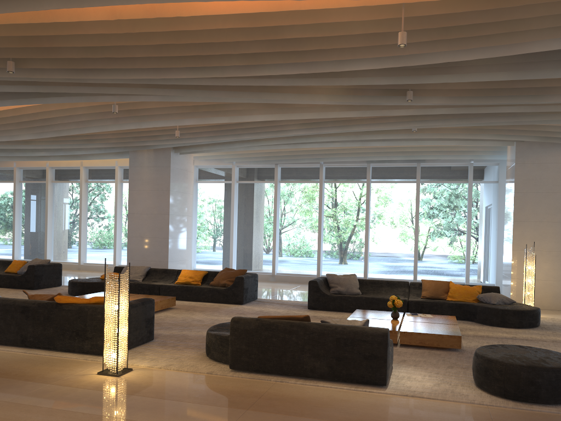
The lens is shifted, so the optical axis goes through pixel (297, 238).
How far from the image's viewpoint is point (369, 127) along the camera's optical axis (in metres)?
9.20

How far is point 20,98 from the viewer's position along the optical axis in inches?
316

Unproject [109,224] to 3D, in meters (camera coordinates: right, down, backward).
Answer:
(-6.29, -0.47, -16.31)

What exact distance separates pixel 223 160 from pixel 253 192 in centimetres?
136

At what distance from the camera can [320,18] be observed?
17.6 feet

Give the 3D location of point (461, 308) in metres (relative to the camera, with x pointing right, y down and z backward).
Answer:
(2.91, 1.25, -8.65)

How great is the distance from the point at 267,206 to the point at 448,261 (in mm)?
5530

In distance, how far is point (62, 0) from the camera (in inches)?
175

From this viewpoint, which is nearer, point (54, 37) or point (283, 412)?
point (283, 412)

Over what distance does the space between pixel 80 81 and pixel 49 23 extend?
921 mm

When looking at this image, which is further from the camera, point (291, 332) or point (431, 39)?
point (431, 39)

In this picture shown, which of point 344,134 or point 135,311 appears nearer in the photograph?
point 135,311

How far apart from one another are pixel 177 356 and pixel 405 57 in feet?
14.5

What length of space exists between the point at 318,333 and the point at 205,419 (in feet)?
4.81

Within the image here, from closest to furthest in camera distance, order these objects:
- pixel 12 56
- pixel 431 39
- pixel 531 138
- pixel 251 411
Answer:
1. pixel 251 411
2. pixel 431 39
3. pixel 12 56
4. pixel 531 138

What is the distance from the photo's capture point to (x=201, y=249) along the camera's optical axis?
1543 cm

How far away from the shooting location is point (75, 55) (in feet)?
20.4

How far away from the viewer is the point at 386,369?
4.73 m

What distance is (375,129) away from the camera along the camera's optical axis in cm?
931

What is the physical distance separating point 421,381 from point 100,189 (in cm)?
1421

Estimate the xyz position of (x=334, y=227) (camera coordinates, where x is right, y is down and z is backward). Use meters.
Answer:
(1.09, -0.32, -14.31)

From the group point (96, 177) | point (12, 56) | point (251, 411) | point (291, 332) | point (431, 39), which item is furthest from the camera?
point (96, 177)

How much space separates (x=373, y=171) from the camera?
13995 mm
